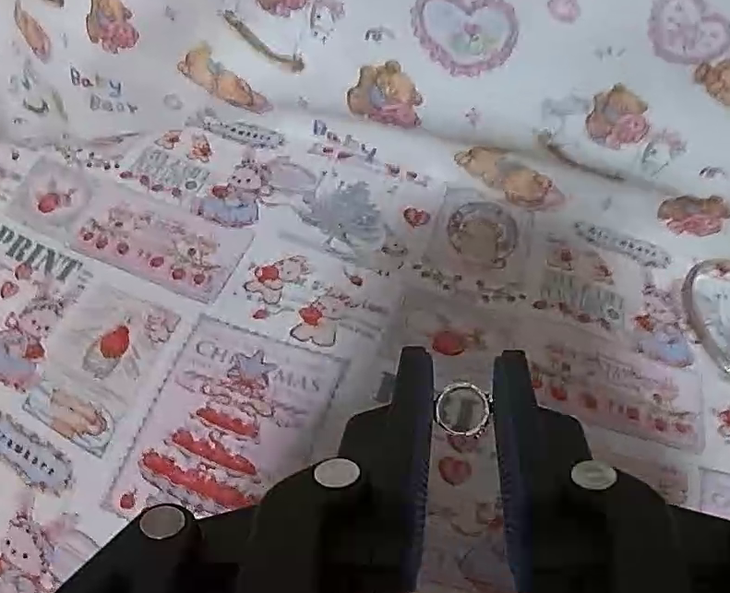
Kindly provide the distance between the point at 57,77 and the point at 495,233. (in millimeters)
approx. 238 millimetres
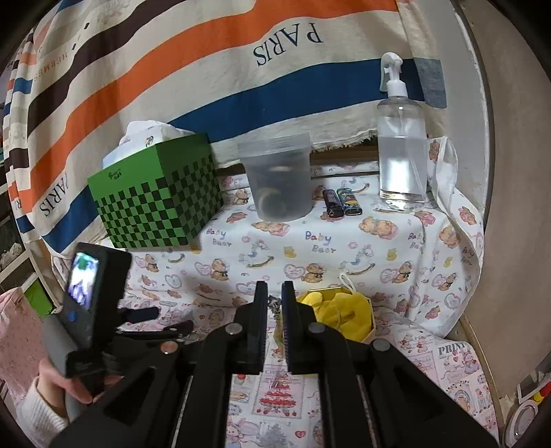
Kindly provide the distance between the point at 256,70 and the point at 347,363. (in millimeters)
approx. 350 millimetres
